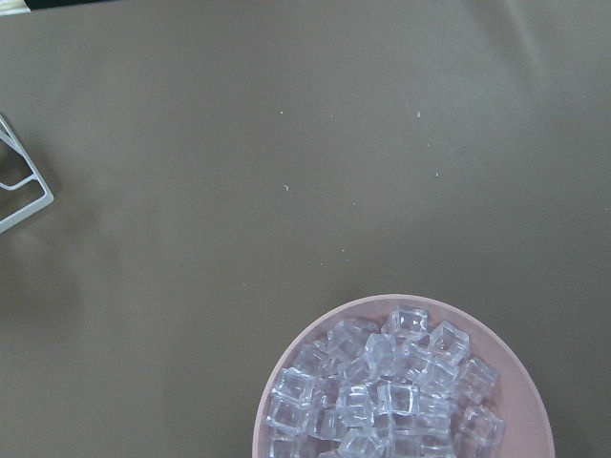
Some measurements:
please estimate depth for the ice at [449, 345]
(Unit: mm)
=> Depth: 330 millimeters.
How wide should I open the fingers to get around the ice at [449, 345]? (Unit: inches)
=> Something like 1.2 inches.
